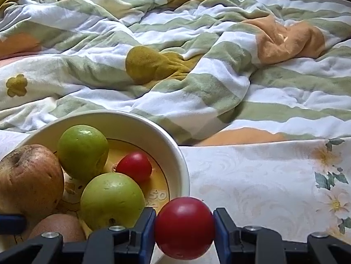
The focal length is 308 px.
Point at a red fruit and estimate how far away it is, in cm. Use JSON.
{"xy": [184, 233], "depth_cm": 12.3}
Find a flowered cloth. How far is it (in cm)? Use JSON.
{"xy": [281, 177], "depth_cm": 28.9}
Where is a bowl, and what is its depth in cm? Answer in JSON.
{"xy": [179, 157], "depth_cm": 26.8}
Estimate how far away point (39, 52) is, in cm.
81.3
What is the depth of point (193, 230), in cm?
12.3
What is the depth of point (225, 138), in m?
0.54
